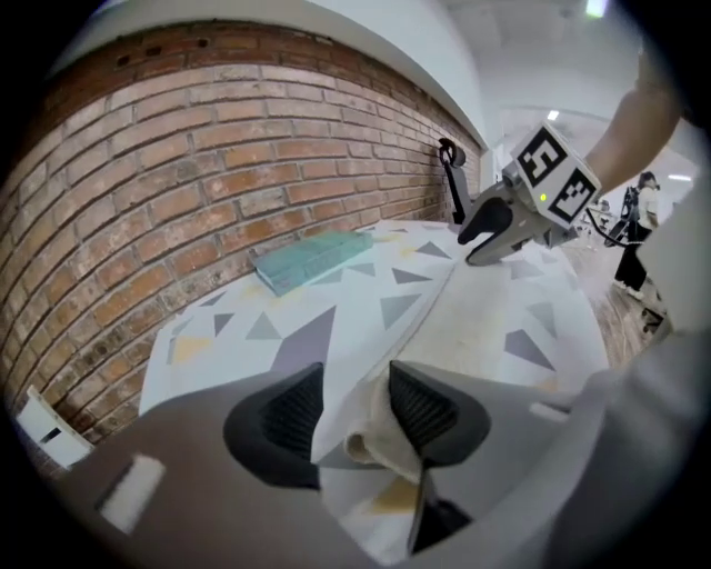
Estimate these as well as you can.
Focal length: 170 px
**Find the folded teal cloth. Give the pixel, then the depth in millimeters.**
(313, 257), 311 mm

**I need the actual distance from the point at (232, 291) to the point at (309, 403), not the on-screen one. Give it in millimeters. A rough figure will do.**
Approx. 346 mm

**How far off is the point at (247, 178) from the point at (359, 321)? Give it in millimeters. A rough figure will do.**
Approx. 392 mm

